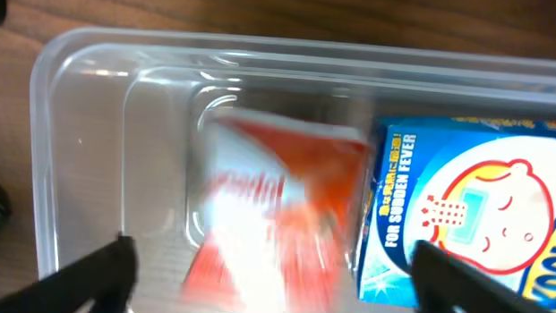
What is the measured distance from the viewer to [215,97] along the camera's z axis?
0.17 metres

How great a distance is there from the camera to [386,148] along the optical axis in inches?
5.57

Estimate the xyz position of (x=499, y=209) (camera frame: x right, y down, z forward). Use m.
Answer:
(0.111, 0.027, 0.146)

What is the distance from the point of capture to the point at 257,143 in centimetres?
15.1

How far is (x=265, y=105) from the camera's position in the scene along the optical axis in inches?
6.81

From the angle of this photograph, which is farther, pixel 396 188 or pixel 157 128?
pixel 157 128

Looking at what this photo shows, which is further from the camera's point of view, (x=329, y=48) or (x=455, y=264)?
(x=329, y=48)

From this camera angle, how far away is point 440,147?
14.2 cm

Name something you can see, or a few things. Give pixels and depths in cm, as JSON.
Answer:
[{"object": "red box", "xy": [276, 211], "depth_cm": 15.0}, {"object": "blue carton", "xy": [474, 193], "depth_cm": 14.5}]

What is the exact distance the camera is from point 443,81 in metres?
0.17

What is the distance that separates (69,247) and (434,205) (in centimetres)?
23.4

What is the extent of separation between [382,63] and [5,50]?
0.23m

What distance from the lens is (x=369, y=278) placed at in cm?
15.7

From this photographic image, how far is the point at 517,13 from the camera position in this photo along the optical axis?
0.16 meters

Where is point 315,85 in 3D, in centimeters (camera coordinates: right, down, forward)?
(2.2, -4.2, 17.0)

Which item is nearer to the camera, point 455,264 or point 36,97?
point 455,264

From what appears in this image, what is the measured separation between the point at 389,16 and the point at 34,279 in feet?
0.96

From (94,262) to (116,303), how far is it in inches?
0.74
